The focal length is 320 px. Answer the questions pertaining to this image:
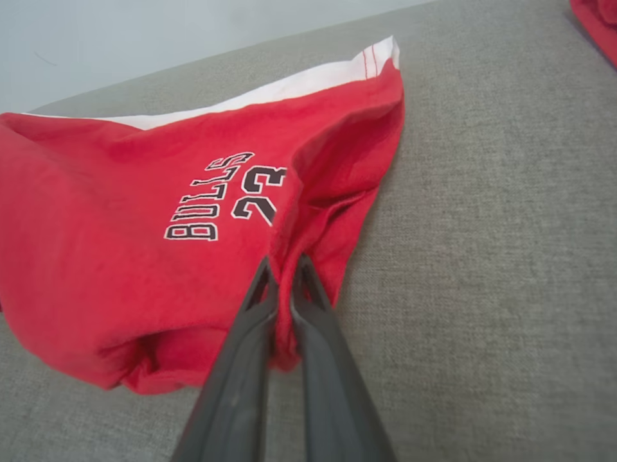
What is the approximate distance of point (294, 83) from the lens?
179mm

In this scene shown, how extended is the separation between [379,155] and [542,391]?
95 millimetres

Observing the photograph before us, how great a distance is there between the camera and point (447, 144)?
0.435 feet

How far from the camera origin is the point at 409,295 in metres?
0.101

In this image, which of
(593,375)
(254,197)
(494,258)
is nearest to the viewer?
(593,375)

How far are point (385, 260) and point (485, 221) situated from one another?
0.121ft

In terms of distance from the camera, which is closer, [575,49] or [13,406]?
[13,406]

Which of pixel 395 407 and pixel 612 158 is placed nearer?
pixel 395 407

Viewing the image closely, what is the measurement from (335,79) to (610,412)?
169mm

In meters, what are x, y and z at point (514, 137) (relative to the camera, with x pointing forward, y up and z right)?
(0.129, 0.038, 0.083)

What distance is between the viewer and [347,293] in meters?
0.105

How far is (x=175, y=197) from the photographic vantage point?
0.144m

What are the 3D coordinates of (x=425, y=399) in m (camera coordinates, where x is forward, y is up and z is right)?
(0.086, -0.046, 0.032)

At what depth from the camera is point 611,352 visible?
0.274 feet

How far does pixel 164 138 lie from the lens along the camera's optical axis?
0.567 ft

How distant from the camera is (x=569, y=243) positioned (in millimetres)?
101

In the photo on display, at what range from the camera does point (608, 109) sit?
12.9cm

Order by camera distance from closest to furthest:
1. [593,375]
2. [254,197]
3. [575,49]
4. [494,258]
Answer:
1. [593,375]
2. [494,258]
3. [254,197]
4. [575,49]

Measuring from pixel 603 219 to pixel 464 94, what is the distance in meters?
0.080

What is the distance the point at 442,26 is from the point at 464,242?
168mm

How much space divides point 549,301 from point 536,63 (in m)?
0.129

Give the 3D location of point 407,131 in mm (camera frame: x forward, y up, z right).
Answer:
(142, 44, 44)
